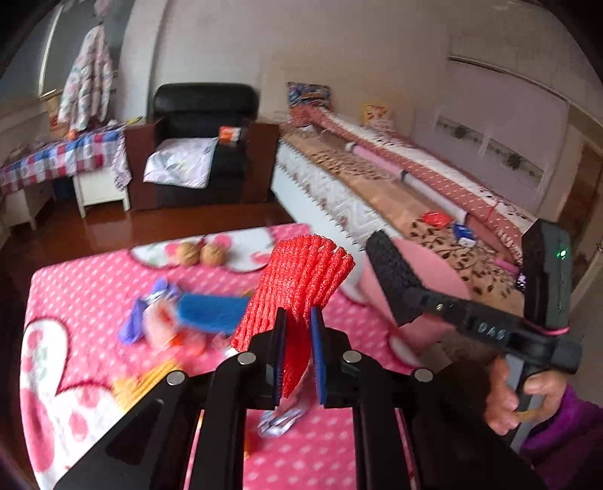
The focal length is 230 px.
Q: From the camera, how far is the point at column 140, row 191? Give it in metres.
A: 1.102 metres
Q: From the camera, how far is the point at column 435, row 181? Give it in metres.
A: 0.712 metres
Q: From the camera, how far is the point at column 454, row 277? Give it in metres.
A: 0.395 metres
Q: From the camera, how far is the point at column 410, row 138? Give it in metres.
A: 2.355 metres
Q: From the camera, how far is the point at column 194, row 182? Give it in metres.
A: 1.168 metres
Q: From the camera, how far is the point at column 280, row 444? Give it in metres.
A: 0.163 metres
